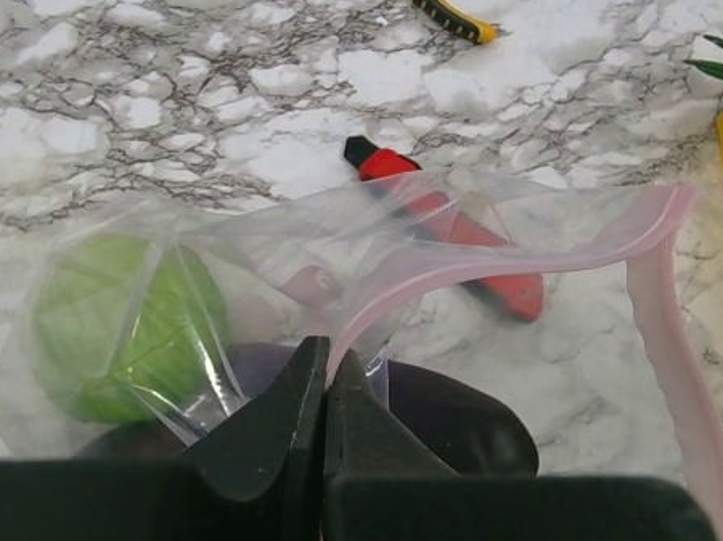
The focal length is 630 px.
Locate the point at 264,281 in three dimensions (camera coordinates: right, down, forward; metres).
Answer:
(-0.056, 0.007, 0.360)

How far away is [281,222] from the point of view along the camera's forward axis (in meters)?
0.381

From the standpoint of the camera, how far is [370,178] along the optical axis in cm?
39.3

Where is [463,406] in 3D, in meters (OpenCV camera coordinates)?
(0.038, 0.051, 0.236)

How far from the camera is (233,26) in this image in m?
0.413

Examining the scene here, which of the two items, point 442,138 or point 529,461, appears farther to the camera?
point 442,138

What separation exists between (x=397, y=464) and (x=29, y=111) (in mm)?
385

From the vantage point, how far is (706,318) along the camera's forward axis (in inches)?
16.68

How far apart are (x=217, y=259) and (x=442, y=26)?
0.225 m

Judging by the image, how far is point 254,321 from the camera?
34.1 centimetres

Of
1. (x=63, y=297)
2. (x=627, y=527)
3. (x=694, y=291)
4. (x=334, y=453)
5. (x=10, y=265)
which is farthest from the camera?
(x=694, y=291)

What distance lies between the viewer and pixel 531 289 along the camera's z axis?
1.258ft

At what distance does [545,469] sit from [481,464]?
0.188 m

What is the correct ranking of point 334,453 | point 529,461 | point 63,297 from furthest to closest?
point 63,297 > point 529,461 > point 334,453

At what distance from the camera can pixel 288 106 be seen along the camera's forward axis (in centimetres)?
40.7

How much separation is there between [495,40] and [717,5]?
0.611 feet

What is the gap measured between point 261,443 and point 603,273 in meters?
0.377

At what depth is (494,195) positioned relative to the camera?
1.342ft

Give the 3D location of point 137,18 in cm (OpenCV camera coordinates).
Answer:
(-14.4, -16.2, 40.3)

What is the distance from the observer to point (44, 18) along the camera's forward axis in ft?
1.291

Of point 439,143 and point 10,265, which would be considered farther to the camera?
point 439,143

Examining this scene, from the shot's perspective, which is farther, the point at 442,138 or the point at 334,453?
the point at 442,138

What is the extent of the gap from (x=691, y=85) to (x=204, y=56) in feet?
1.137
